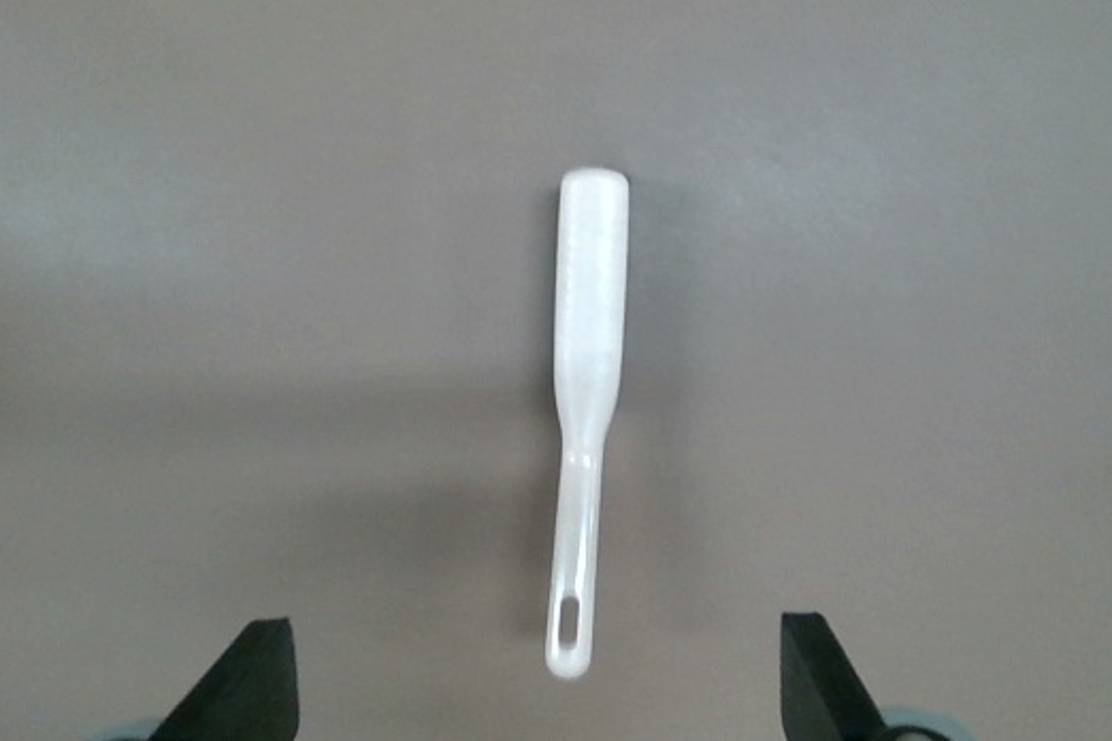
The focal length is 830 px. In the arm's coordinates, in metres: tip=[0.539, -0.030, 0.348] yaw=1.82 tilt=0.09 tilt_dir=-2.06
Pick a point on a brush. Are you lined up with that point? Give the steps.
Brush: at (584, 422)
Spot straight below the gripper: (605, 403)
Offset right in the image ≈ -0.012 m
Offset up in the image ≈ -0.010 m
Image right, in the arm's axes = (cos(yaw), sin(yaw)) = (cos(1.82), sin(1.82)) = (-0.247, 0.969)
Image up, in the arm's axes = (-sin(yaw), cos(yaw)) = (-0.969, -0.247)
Move = offset right × image right + offset up × image up = -0.012 × (-0.247, 0.969) + (-0.010) × (-0.969, -0.247) = (0.013, -0.009) m
Goal = tip + move = (0.539, -0.030) + (0.013, -0.009) = (0.552, -0.039) m
Distance to move = √(0.013² + (-0.009)²) = 0.016 m
Lined up (within 0.02 m)? 0.016 < 0.02, so yes
